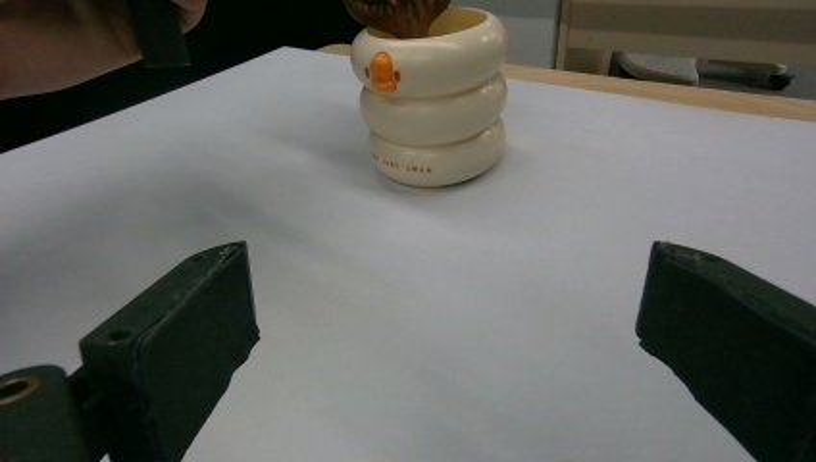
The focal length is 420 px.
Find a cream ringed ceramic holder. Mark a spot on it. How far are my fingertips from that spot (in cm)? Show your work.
Where the fingertips would meet: at (440, 255), depth ≈ 11.2 cm
Cream ringed ceramic holder: at (433, 85), depth ≈ 24.6 cm
Forward = object depth - fingertip depth = 24.6 - 11.2 = 13.4 cm
Right of the fingertips ≈ 0.7 cm
Down from the fingertips ≈ -9.2 cm
Total distance = sqrt(forward^2 + right^2 + down^2) = sqrt(13.4^2 + 0.7^2 + (-9.2)^2) = 16.3 cm
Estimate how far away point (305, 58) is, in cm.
58.7
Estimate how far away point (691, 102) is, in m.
0.387
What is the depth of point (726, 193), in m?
0.257
